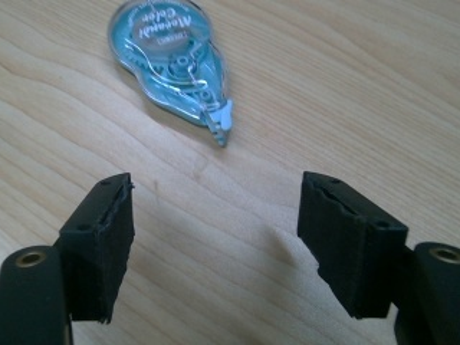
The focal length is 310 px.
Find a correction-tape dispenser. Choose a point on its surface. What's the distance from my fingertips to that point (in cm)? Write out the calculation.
Where the fingertips would meet: pixel (214, 190), depth ≈ 11.2 cm
Correction-tape dispenser: pixel (161, 43), depth ≈ 14.3 cm
Forward = object depth - fingertip depth = 14.3 - 11.2 = 3.1 cm
Right of the fingertips ≈ -2.1 cm
Down from the fingertips ≈ -6.5 cm
Straight-line distance = √(forward² + right² + down²) = √(3.1² + (-2.1)² + (-6.5)²) = 7.5 cm
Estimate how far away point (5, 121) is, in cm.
13.9
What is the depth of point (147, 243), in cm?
11.5
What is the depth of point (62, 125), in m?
0.139
